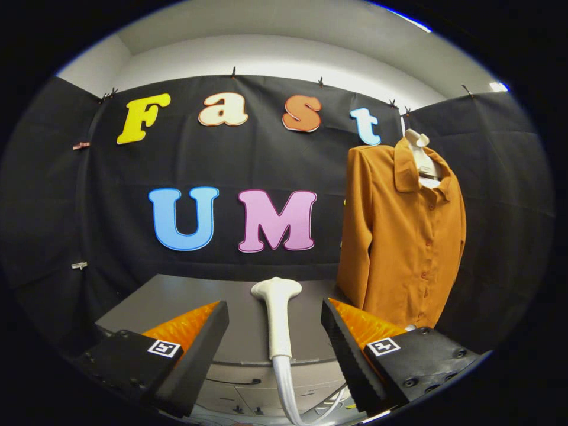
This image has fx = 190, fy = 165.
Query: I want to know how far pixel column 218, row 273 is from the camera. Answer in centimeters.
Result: 82.6 centimeters
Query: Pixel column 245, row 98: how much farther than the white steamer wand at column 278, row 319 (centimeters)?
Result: 54.5 centimeters
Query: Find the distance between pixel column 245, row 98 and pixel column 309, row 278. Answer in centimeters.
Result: 113.2 centimeters
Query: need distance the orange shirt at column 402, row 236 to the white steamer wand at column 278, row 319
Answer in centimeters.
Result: 32.3 centimeters
